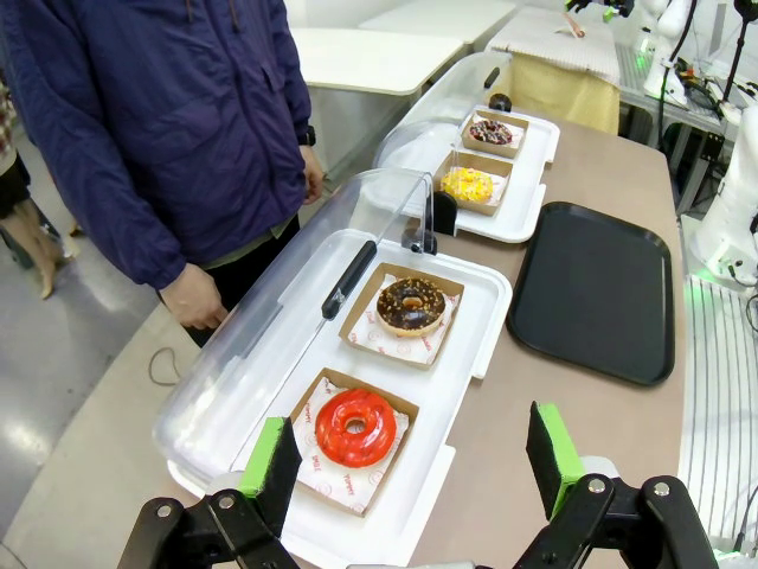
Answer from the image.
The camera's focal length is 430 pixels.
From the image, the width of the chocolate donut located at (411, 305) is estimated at 9cm.
